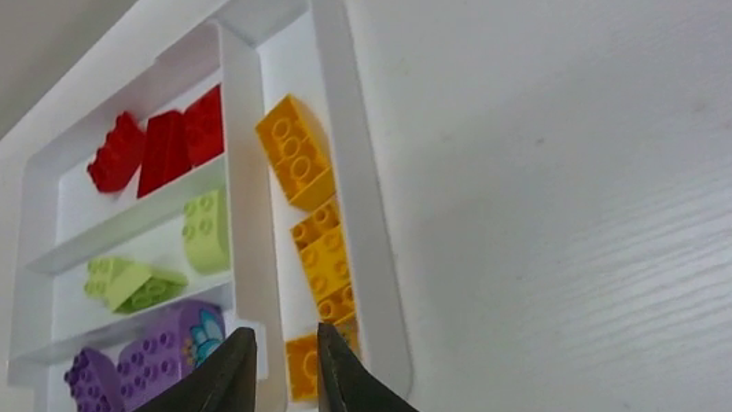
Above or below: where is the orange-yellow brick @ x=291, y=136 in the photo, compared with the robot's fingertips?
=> above
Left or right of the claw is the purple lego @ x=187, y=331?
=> left
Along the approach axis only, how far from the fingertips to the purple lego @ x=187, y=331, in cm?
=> about 9.3 cm
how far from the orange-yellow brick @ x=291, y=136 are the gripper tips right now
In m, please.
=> about 0.190 m
